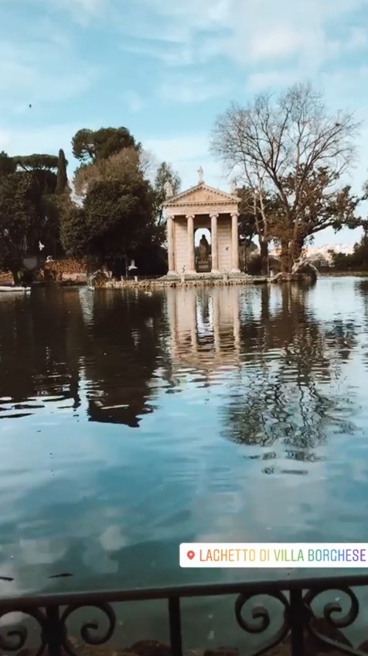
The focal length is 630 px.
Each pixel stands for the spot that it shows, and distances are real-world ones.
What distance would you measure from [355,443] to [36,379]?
6369 millimetres

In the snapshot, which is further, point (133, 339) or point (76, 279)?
point (76, 279)

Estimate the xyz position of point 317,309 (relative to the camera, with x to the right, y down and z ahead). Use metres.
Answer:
(4.96, -0.69, 23.61)

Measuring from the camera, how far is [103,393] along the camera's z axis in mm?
9727

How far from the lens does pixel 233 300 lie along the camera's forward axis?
1244 inches

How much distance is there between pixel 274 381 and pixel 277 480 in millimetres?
4493

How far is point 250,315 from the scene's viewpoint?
22.0m

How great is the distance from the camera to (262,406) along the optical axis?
8348 mm

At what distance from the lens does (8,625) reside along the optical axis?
365cm

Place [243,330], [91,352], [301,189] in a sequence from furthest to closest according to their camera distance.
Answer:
[301,189] → [243,330] → [91,352]

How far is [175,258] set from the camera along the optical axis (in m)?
58.8

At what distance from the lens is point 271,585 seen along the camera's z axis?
6.67 ft

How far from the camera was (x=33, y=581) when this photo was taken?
4.10 m

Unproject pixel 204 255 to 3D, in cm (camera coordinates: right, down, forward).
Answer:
(203, -711, 6270)

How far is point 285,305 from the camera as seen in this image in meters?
26.2

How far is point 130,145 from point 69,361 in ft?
212

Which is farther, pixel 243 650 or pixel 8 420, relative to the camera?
pixel 8 420

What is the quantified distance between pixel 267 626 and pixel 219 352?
444 inches

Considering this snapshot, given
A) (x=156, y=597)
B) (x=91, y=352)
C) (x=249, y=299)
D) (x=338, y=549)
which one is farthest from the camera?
(x=249, y=299)

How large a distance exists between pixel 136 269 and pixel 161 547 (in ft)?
184

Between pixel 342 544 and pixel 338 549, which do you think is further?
pixel 342 544

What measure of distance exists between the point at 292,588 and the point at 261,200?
53738 mm

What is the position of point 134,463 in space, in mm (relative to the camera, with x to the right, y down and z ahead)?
(-496, 1345, 6297)
